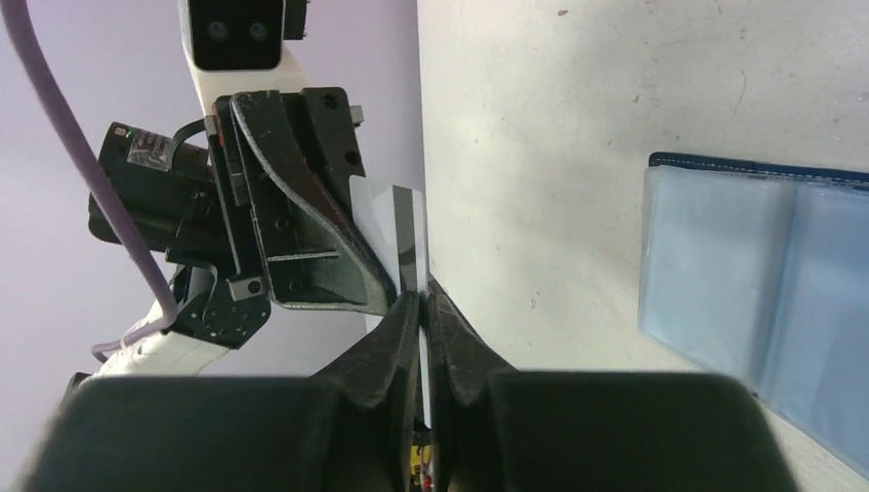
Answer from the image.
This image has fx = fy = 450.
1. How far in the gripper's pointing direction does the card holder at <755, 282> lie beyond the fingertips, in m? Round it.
Around 0.03 m to go.
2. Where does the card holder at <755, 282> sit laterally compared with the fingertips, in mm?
From here, 145 mm right.
